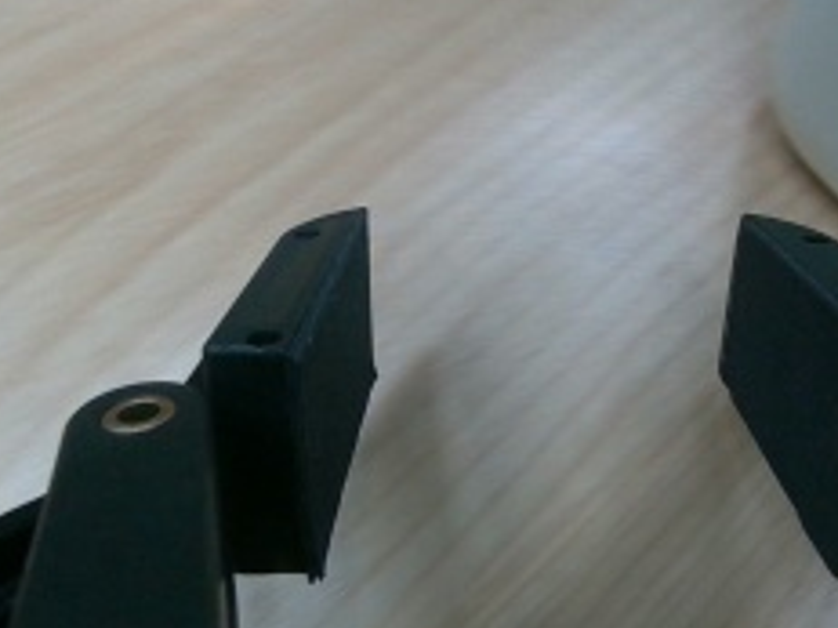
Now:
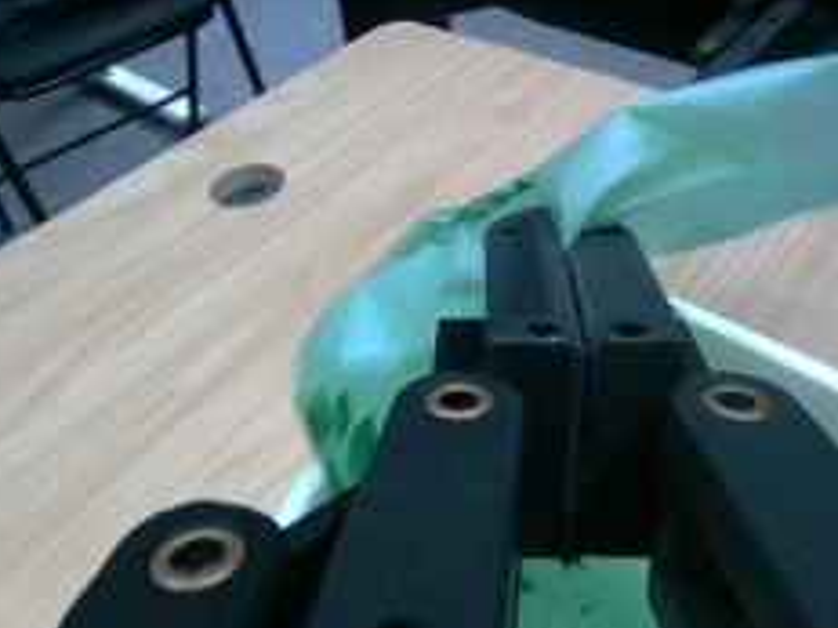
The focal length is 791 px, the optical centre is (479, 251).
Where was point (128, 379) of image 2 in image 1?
out of view
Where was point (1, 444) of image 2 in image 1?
out of view
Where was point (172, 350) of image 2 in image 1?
out of view
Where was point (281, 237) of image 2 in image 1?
out of view
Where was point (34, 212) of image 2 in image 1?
out of view
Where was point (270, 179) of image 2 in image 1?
out of view
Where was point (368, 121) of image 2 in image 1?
out of view
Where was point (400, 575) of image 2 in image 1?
on the gripper
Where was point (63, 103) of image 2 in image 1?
out of view
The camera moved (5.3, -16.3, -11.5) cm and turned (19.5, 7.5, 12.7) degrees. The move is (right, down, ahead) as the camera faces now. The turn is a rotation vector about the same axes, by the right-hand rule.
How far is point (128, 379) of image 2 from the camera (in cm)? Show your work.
In image 1: out of view, so can't triangulate
Depth by eye ~ 40.6 cm
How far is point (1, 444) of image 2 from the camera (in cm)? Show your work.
In image 1: out of view, so can't triangulate
Depth by eye ~ 37.9 cm
